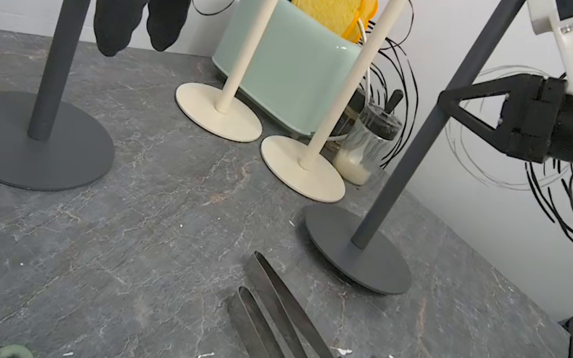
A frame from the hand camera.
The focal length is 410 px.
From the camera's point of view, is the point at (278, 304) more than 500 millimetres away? no
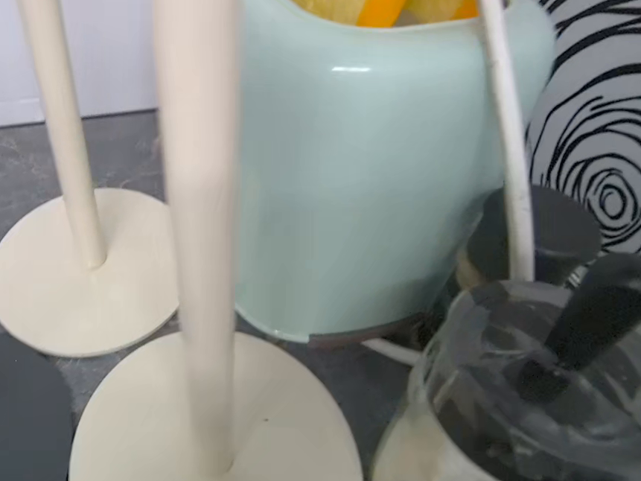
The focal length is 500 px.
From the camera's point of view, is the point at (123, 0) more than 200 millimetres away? yes
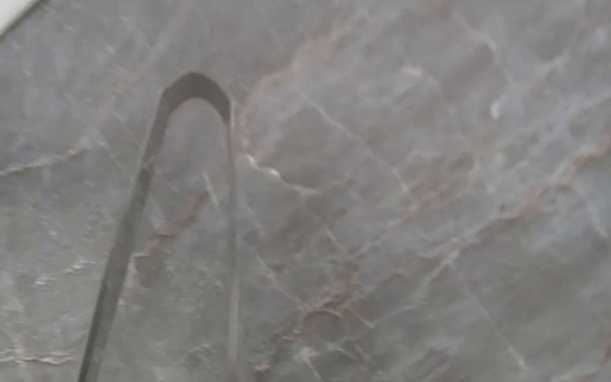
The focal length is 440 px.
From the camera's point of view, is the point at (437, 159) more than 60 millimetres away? yes
